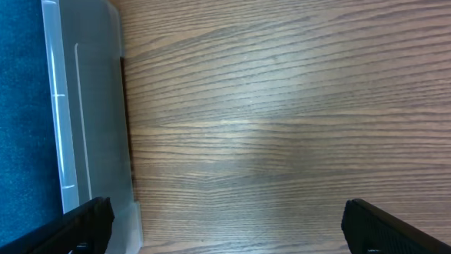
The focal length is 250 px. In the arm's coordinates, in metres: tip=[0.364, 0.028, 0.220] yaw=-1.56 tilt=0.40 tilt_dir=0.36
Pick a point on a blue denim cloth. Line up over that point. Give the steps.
Blue denim cloth: at (22, 188)
Spot straight below the gripper: (254, 138)
Offset right in the picture ≈ -0.212 m
Offset up in the picture ≈ -0.039 m
Picture right, in the arm's axes = (cos(yaw), sin(yaw)) = (cos(-1.56), sin(-1.56)) = (0.011, -1.000)
Picture up, in the arm's axes = (-sin(yaw), cos(yaw)) = (1.000, 0.011)
Move = offset right × picture right + offset up × picture up = -0.212 × (0.011, -1.000) + (-0.039) × (1.000, 0.011) = (-0.041, 0.212) m
New position = tip + move = (0.364, 0.028) + (-0.041, 0.212) = (0.323, 0.240) m
Distance to move = √((-0.041)² + 0.212²) = 0.216 m
Lined up before moving (within 0.02 m)? 0.216 ≥ 0.02, so no
